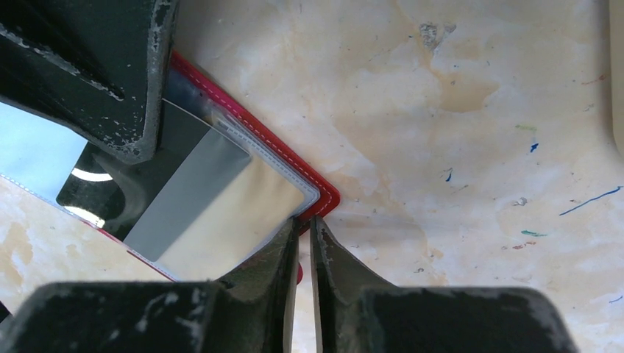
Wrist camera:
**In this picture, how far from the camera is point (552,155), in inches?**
5 in

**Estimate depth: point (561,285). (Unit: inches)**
6 in

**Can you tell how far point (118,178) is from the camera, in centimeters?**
14 cm

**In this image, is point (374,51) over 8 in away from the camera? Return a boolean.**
false

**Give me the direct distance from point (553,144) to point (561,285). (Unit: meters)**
0.08 m

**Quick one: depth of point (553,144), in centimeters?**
13 cm

